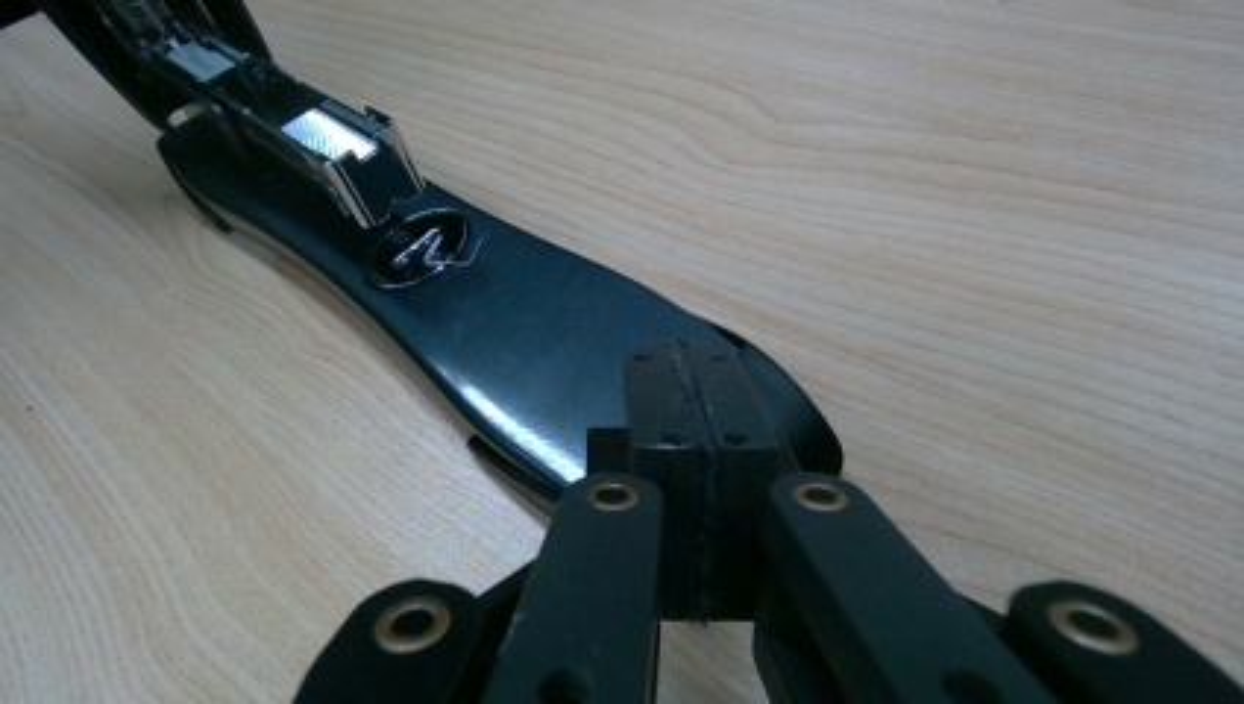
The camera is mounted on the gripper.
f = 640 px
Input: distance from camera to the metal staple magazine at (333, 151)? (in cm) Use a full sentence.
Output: Seen from the camera, the metal staple magazine at (333, 151) lies at a depth of 15.4 cm.
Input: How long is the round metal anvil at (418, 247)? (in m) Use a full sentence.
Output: The overall length of the round metal anvil at (418, 247) works out to 0.028 m.
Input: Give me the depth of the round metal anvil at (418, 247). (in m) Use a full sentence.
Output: Seen from the camera, the round metal anvil at (418, 247) lies at a depth of 0.165 m.
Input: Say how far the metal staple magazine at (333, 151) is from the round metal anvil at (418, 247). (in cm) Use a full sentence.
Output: The vector from the metal staple magazine at (333, 151) to the round metal anvil at (418, 247) has a length of 3.0 cm.
